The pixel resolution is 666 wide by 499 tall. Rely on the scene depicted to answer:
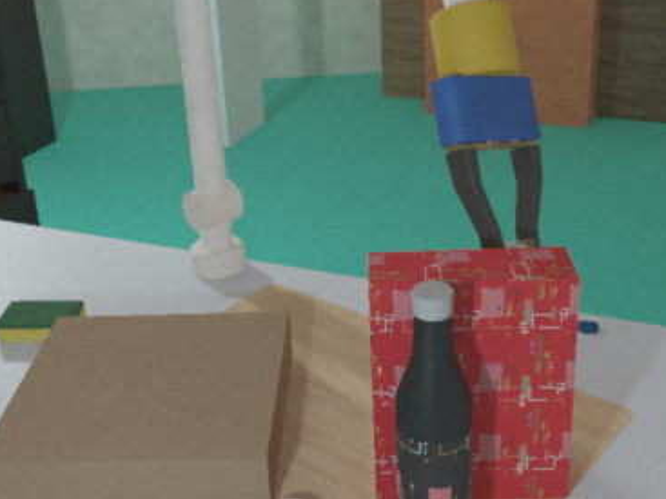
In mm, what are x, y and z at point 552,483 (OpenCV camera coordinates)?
(189, 201, 858)

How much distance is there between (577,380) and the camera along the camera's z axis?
1.02 meters

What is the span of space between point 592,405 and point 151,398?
431 mm

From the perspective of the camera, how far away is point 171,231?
2926 mm

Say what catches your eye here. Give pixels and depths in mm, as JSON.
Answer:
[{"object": "bottle", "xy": [434, 434], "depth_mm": 752}, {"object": "sponge", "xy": [33, 320], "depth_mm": 1142}, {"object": "box", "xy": [496, 358], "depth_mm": 804}]

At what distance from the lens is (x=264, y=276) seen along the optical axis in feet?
4.15

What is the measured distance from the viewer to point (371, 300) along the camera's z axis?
0.78 metres

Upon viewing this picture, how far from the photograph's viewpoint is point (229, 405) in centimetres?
91.4

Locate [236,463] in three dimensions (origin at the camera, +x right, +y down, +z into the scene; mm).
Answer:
(-81, 180, 845)

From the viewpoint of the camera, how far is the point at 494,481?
2.819 feet

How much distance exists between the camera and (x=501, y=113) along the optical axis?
88.2 centimetres

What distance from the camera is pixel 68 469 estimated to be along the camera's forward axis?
0.85 meters
